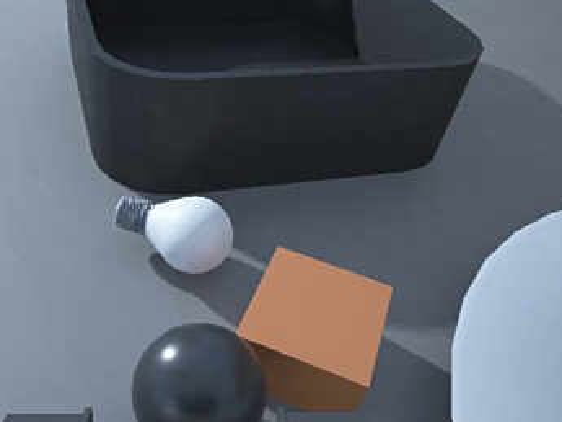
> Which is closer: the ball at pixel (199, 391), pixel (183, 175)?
In the comparison between the ball at pixel (199, 391) and pixel (183, 175), the closer to the camera is the ball at pixel (199, 391).
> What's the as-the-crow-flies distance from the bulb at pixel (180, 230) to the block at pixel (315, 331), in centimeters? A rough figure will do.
The Euclidean distance from the bulb at pixel (180, 230) to the block at pixel (315, 331) measures 5 centimeters.
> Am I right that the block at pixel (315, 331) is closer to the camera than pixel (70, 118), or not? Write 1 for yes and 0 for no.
1
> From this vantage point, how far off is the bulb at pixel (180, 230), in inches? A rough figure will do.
Relative to the camera, the bulb at pixel (180, 230) sits at a depth of 7 inches.
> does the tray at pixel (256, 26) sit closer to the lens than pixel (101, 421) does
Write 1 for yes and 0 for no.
0
